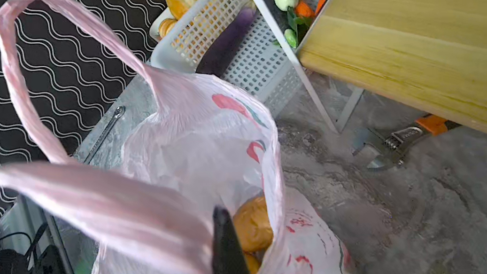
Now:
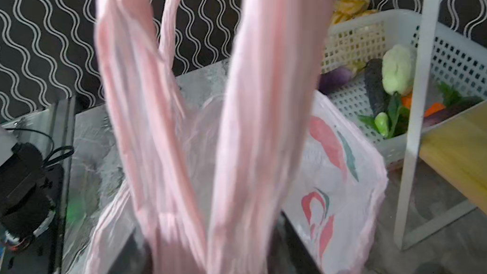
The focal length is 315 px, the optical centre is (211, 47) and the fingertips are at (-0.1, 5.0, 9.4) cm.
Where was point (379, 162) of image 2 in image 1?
[267, 113]
